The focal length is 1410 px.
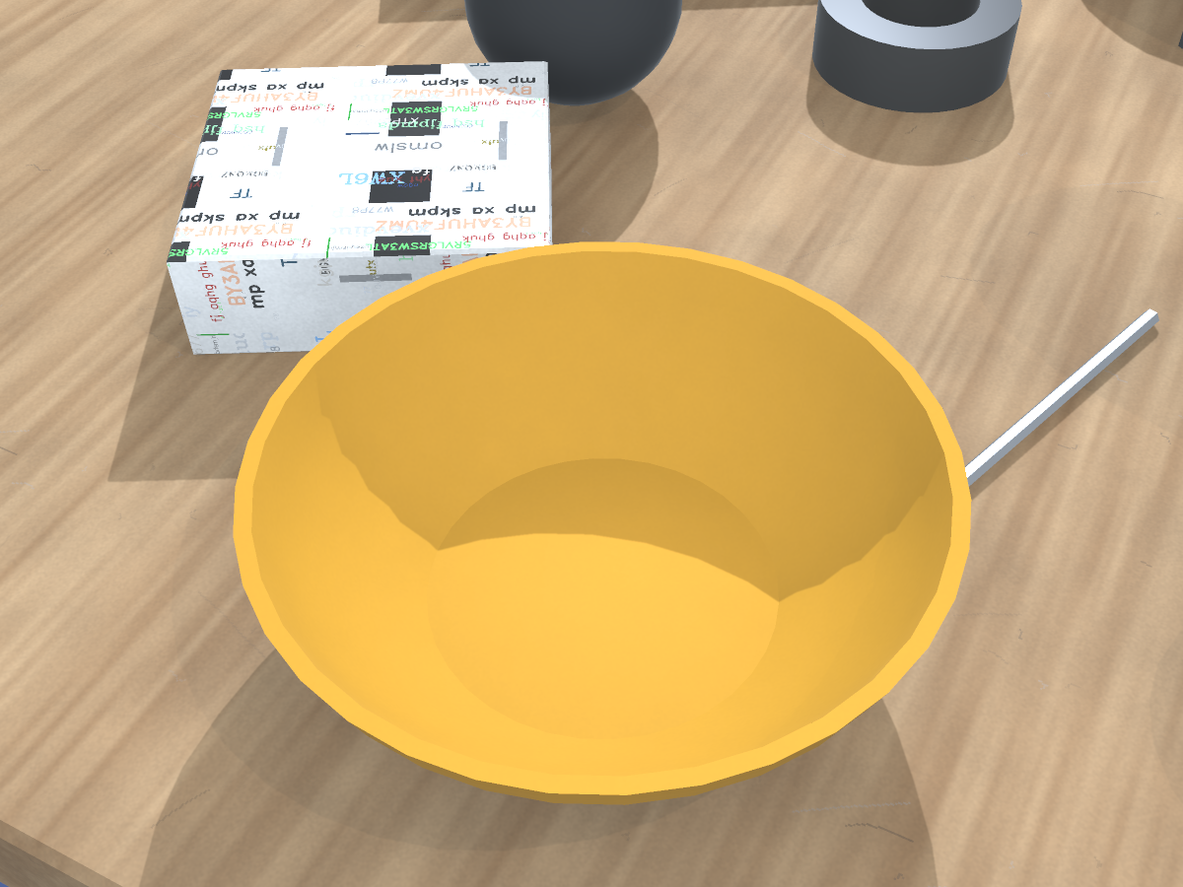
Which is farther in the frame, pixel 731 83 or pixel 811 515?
pixel 731 83

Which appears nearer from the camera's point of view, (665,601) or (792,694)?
(792,694)

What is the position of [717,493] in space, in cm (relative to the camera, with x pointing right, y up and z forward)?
(2.5, -1.0, 27.8)

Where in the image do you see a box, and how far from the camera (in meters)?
(353,192), 0.308 meters

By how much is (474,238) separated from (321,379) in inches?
2.15

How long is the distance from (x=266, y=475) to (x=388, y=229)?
3.05 inches

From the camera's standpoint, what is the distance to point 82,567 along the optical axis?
0.273 meters

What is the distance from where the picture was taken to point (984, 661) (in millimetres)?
255

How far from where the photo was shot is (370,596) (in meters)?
0.253

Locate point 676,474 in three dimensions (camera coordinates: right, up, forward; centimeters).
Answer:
(1.7, -0.6, 28.2)

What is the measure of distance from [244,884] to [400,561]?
0.210 ft

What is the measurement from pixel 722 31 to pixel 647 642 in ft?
0.716

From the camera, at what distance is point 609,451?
0.936 feet

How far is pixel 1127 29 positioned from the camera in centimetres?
40.3

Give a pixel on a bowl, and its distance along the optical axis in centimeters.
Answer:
[601, 521], 27.4 centimeters

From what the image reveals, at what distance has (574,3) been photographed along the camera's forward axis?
33.9 cm

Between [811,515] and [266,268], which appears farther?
[266,268]

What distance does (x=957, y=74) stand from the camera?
36.8 centimetres

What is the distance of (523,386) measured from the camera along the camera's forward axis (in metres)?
0.285
